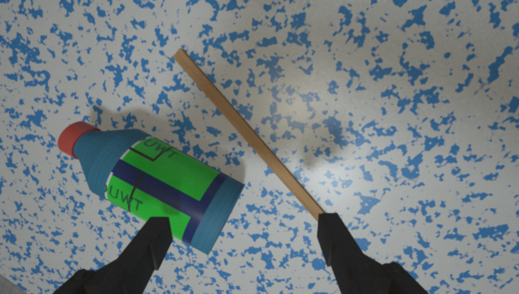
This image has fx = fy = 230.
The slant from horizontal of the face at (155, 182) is 32°.
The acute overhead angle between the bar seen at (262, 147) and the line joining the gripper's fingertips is 49°.
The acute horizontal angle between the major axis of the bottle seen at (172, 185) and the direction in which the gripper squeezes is 27°.
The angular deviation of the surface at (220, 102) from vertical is 90°.
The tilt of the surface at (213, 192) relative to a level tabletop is 57°.
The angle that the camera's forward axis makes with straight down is 16°.
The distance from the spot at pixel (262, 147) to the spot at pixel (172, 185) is 0.08 metres.
